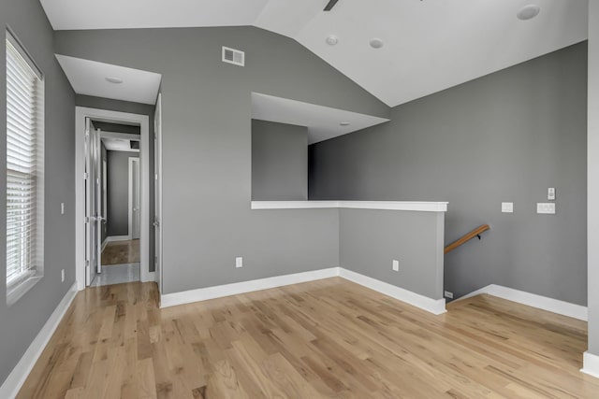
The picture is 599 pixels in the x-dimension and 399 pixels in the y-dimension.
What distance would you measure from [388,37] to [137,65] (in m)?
2.81

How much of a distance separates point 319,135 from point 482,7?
380 centimetres

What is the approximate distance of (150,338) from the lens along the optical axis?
98.2 inches

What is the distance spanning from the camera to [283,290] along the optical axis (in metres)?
3.79

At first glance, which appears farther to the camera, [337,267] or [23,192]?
[337,267]

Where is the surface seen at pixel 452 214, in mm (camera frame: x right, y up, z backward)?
(2080, -204, -4066)

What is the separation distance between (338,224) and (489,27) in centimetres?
288

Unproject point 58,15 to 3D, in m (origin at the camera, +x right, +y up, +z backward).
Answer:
(-2.07, 1.58, -2.57)

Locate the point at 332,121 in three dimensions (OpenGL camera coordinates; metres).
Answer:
(0.56, 1.33, -5.07)

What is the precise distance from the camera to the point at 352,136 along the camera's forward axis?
19.4 ft

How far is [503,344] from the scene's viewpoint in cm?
242

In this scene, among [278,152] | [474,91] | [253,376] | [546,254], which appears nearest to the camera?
[253,376]

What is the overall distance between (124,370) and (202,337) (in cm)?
61

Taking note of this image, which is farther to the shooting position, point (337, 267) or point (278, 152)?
point (278, 152)

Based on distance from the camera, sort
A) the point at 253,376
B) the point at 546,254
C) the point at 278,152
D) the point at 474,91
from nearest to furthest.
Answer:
the point at 253,376
the point at 546,254
the point at 474,91
the point at 278,152

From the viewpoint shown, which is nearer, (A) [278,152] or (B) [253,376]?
(B) [253,376]

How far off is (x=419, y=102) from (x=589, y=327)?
3.39 metres

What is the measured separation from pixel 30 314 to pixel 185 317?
3.91 ft

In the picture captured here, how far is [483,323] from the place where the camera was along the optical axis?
2814 millimetres

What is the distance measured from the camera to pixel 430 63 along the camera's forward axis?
3.74 m

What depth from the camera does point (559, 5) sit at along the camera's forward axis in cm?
264

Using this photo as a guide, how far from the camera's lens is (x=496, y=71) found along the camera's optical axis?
3.57m

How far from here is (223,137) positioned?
3514mm
